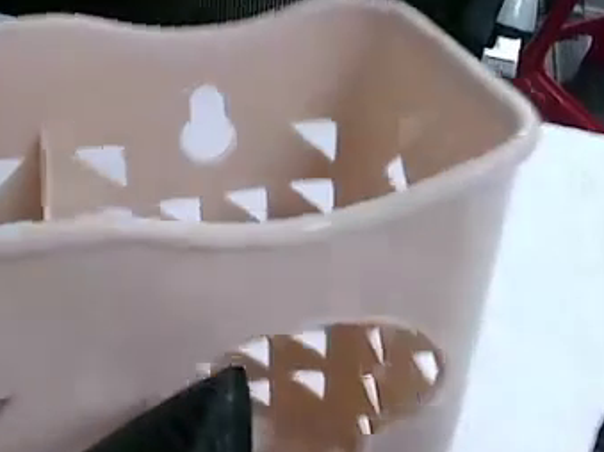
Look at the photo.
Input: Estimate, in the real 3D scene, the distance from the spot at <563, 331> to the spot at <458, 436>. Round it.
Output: 7 centimetres
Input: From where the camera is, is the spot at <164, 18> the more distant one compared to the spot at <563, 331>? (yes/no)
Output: yes
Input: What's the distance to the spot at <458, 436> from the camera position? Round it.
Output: 28 centimetres
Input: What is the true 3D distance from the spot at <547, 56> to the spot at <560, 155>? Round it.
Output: 121 centimetres
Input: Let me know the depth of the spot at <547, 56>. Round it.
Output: 151 centimetres
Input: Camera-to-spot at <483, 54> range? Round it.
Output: 63 centimetres
